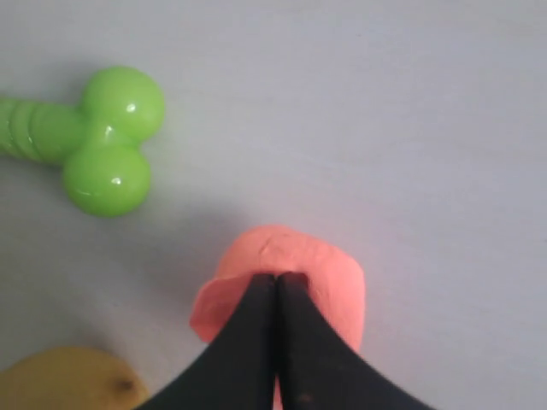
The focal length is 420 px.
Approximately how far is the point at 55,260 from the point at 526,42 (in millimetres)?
204

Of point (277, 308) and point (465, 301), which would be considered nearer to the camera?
point (277, 308)

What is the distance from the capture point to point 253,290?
10.3cm

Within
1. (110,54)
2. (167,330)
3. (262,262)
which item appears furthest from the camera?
(110,54)

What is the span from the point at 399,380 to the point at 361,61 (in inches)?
4.56

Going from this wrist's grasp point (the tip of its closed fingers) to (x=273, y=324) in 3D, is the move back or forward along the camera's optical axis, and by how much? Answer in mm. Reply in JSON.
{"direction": "back", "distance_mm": 28}

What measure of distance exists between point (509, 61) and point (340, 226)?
0.270 ft

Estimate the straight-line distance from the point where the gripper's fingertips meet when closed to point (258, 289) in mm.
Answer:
20

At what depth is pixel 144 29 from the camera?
0.189 m

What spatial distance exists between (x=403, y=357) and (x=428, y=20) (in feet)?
0.400

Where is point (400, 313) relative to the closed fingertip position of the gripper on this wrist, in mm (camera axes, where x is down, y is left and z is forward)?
(10, -43, 27)

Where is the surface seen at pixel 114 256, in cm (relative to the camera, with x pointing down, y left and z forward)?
(2.9, 6.6, 17.8)

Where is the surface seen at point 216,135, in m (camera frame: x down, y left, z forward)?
(-0.022, 0.023, 0.172)

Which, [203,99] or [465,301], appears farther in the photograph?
[203,99]

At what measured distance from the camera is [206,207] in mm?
170

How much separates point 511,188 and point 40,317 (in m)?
0.194

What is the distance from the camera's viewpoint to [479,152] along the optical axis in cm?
14.7

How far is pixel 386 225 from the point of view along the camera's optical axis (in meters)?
0.152

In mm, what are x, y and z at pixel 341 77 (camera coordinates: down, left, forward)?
(-43, -27, 162)

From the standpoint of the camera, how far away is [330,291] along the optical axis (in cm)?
11.9

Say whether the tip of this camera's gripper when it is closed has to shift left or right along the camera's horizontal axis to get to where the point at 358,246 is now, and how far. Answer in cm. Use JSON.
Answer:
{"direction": "right", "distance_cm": 3.0}

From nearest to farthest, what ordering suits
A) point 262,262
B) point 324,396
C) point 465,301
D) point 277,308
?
1. point 324,396
2. point 277,308
3. point 262,262
4. point 465,301

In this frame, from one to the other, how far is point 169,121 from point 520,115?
0.133 m

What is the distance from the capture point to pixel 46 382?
12.8 cm

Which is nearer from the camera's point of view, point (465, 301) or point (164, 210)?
point (465, 301)

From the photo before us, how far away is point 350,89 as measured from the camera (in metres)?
0.161

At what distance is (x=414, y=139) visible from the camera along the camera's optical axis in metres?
0.153
